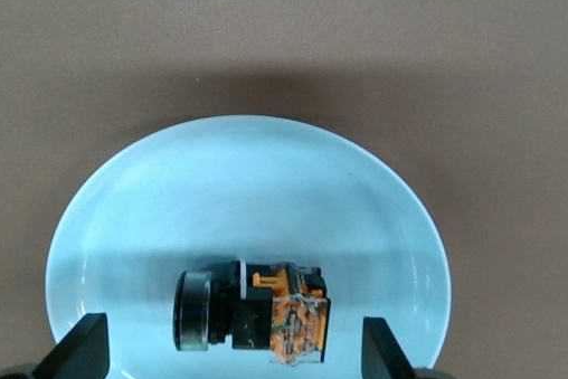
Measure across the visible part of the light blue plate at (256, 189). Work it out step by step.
Physical span ≈ 17.9 cm
Opposite edges: (46, 276), (448, 276)
Apparent span = 448 − 46 = 402 px
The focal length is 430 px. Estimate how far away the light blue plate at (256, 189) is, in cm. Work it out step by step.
Depth = focal length × physical span ÷ apparent span = 430 × 17.9 ÷ 402 = 19.1 cm
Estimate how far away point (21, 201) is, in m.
0.204
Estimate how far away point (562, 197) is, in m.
0.200
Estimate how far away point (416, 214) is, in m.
0.184
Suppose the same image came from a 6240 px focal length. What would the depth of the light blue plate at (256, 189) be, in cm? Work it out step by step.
Depth = focal length × physical span ÷ apparent span = 6240 × 17.9 ÷ 402 = 277.9 cm
